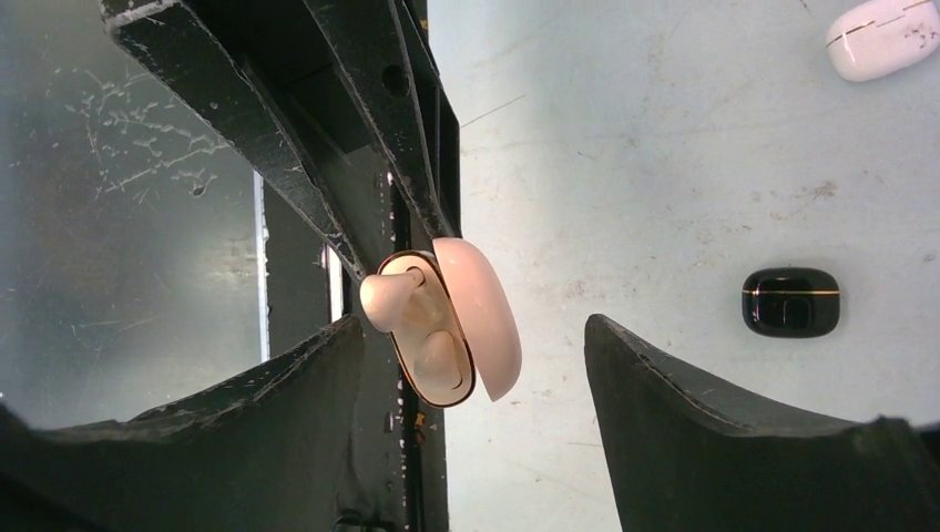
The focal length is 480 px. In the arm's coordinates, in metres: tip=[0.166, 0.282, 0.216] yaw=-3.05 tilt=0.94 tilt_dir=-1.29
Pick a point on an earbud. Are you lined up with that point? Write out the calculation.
Earbud: pixel (386, 290)
Going straight down, the gripper lands at: (471, 323)
Error right in the picture: about -0.021 m
Error up in the picture: about 0.011 m
Picture right, in the arm's axes = (cos(yaw), sin(yaw)) = (cos(-3.05), sin(-3.05)) = (-0.996, -0.091)
Picture up, in the arm's axes = (-sin(yaw), cos(yaw)) = (0.091, -0.996)
Move = error right * picture right + error up * picture up = -0.021 * (-0.996, -0.091) + 0.011 * (0.091, -0.996) = (0.022, -0.009) m
Target = tip + move = (0.166, 0.282) + (0.022, -0.009) = (0.188, 0.273) m
Distance to move = sqrt(0.022^2 + (-0.009)^2) = 0.024 m
Lined up (within 0.02 m)? 0.024 >= 0.02, so no
